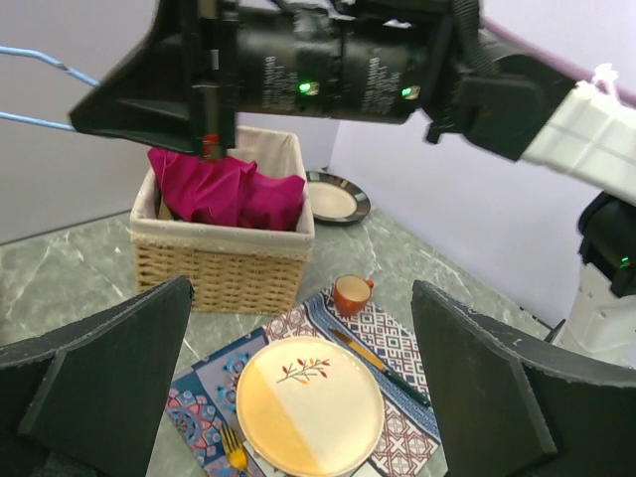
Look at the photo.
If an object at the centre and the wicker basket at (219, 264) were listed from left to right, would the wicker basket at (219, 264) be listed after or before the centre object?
before

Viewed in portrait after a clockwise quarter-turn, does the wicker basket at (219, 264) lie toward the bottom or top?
top

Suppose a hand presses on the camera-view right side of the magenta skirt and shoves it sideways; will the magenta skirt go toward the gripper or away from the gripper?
away from the gripper

